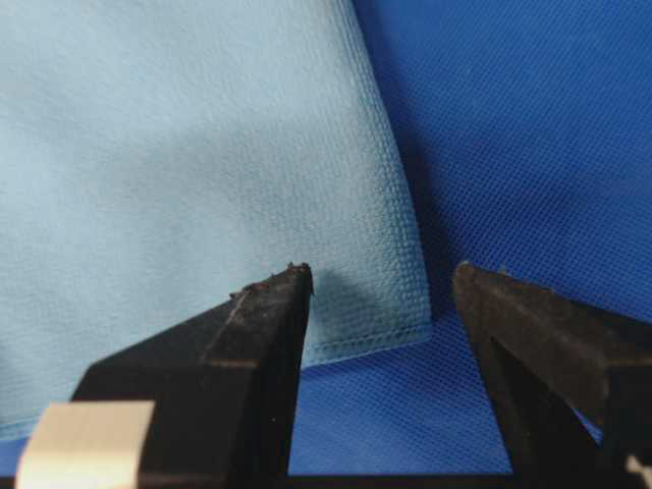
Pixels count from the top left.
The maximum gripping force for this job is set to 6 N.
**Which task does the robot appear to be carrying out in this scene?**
The gripper appears to be about to grasp a piece of fabric by its corner.

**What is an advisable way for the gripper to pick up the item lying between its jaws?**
Pinch it gently near the corner.

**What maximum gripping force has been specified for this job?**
6 N

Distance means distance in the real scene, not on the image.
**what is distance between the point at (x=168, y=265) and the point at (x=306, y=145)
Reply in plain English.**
The Euclidean distance from the point at (x=168, y=265) to the point at (x=306, y=145) measures 51 mm.

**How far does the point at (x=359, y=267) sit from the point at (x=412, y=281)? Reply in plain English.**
A straight line from the point at (x=412, y=281) to the point at (x=359, y=267) would be 15 mm long.

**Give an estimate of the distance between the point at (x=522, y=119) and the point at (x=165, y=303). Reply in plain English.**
The actual distance between the point at (x=522, y=119) and the point at (x=165, y=303) is close to 117 mm.

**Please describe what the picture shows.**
Two dark gripper fingers are positioned on either side of the corner of a light blue cloth that lies on a darker blue woven surface.

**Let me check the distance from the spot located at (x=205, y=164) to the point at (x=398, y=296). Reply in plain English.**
distance from the spot located at (x=205, y=164) to the point at (x=398, y=296) is roughly 66 mm

